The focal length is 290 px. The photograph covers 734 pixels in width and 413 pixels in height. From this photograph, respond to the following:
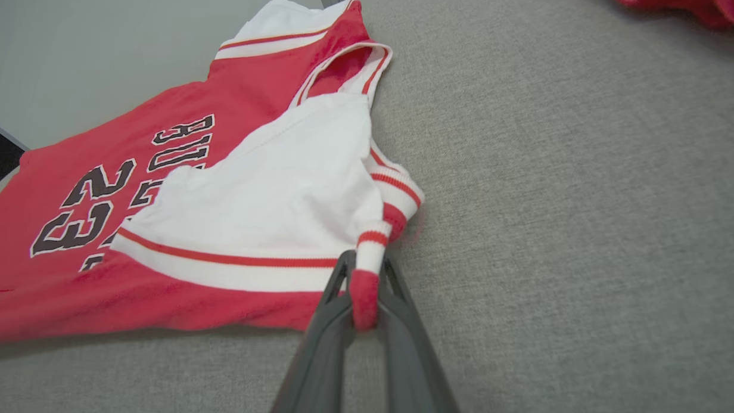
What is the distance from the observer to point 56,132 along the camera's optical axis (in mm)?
794

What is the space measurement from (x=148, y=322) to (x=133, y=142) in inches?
7.56

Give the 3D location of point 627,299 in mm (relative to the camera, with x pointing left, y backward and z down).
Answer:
(-87, -95, 31)

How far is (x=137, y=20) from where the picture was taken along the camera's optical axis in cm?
62.6

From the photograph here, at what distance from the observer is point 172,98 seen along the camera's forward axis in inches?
11.30

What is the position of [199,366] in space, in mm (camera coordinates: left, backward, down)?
(74, -122, 71)

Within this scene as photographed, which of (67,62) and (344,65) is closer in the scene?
(344,65)

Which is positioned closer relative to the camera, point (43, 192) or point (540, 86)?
point (540, 86)

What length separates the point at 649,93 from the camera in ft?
0.45

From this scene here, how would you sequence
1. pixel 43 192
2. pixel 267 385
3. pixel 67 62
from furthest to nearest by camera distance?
pixel 67 62 > pixel 43 192 > pixel 267 385

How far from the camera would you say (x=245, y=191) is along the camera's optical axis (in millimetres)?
149

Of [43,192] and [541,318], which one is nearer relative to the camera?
[541,318]

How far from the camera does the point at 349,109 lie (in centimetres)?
15.7

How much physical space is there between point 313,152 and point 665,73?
6.87 inches

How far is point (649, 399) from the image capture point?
80 millimetres

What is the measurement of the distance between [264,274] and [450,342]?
7.7cm

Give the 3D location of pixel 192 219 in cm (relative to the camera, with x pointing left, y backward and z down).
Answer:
(8.9, -14.8, 0.7)

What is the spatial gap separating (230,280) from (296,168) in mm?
60

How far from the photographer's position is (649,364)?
0.277 ft

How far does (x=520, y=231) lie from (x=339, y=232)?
0.07 m

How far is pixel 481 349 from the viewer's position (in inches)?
3.87

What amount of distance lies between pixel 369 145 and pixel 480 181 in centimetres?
5.2

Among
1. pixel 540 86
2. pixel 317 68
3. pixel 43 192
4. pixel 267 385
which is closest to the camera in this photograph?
pixel 267 385
